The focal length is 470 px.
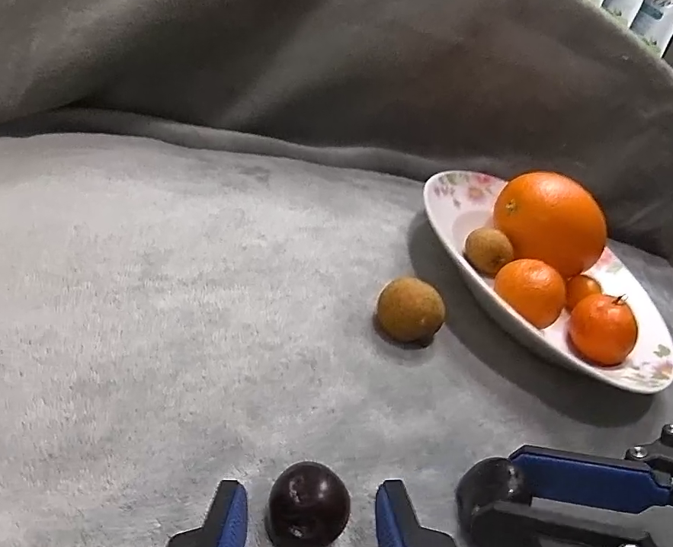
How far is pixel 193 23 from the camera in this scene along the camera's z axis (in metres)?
0.233

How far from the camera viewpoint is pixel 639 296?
0.275 metres

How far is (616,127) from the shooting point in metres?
0.352

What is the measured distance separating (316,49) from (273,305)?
17.9 cm

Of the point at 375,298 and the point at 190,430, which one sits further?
the point at 375,298

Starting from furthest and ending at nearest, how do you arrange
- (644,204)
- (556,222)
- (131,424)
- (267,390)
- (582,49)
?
1. (644,204)
2. (582,49)
3. (556,222)
4. (267,390)
5. (131,424)

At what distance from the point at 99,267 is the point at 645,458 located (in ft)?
0.710

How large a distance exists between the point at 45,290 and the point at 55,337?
0.025m

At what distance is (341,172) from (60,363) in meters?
0.215

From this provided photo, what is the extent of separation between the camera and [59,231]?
0.592 feet

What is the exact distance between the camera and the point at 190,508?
0.369ft

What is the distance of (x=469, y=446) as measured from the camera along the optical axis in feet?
0.531

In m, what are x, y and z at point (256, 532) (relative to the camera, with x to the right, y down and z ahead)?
(-0.022, 0.071, 0.113)

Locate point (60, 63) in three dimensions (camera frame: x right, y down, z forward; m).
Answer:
(-0.150, -0.129, 0.214)

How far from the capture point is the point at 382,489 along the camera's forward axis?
112 millimetres

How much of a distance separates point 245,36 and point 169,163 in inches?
3.60

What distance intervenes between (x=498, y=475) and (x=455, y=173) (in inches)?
7.92

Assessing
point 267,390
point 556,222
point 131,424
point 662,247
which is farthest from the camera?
point 662,247

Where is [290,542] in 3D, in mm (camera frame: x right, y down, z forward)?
(-12, 70, 108)

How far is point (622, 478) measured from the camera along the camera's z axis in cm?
12.4

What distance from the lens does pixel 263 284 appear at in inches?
7.65

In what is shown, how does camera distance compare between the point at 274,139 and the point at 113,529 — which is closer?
the point at 113,529

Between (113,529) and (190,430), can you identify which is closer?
(113,529)
